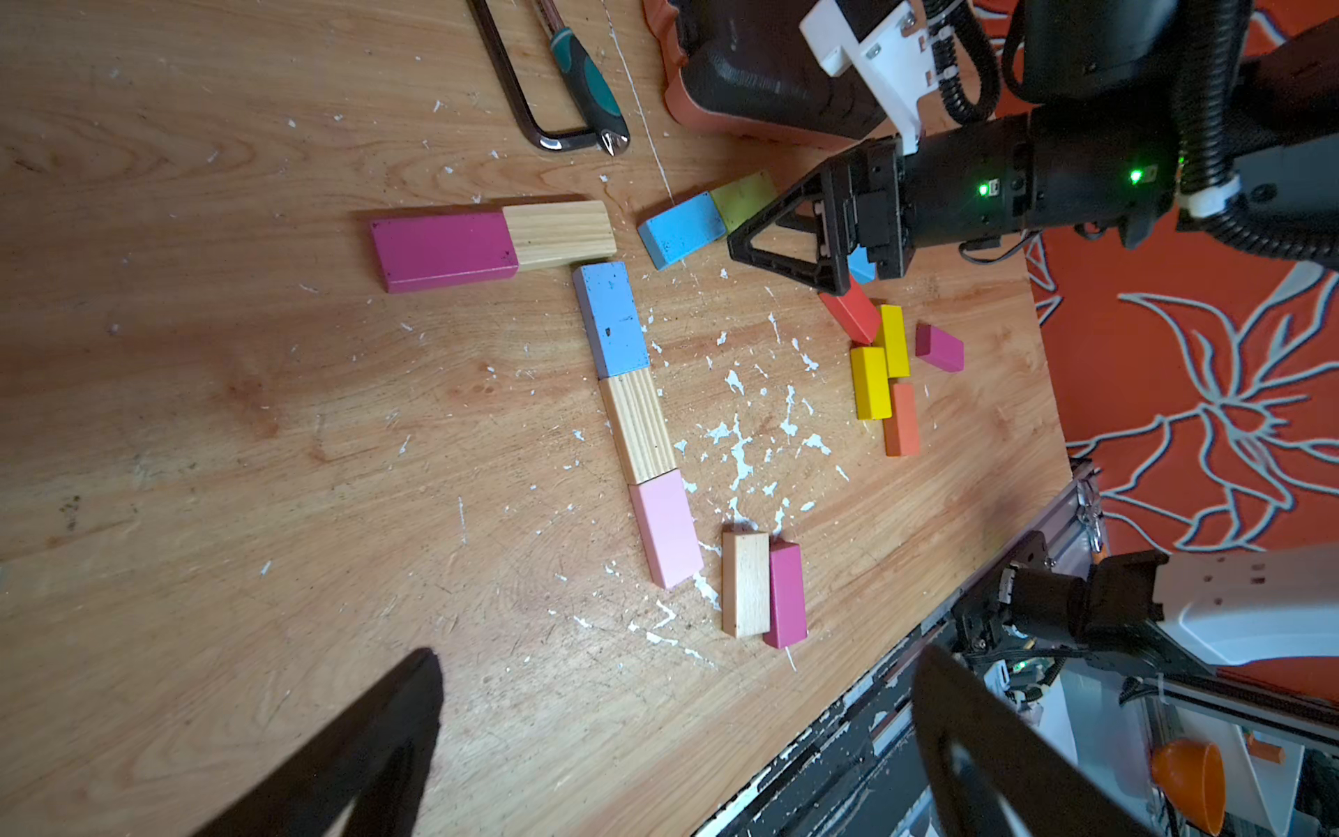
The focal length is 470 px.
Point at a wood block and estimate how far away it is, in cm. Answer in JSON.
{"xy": [630, 390], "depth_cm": 27.1}
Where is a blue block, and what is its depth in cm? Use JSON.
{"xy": [607, 300], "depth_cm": 26.8}
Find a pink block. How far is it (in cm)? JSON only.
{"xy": [657, 498], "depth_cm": 27.4}
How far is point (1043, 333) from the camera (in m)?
0.675
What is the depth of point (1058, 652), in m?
0.484
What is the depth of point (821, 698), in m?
0.345
